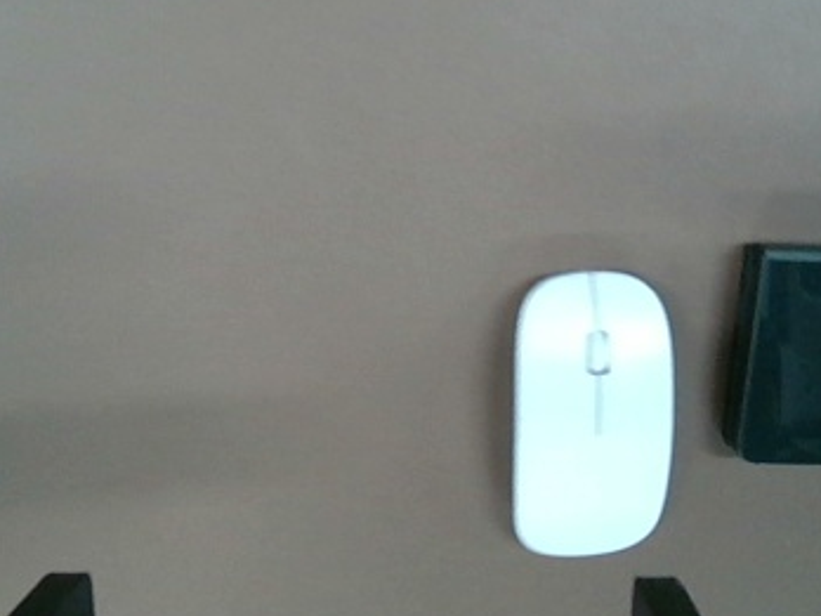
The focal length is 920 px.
In real life, the mouse is about 11 centimeters long.
The physical width of the mouse comes out to 6 centimeters.
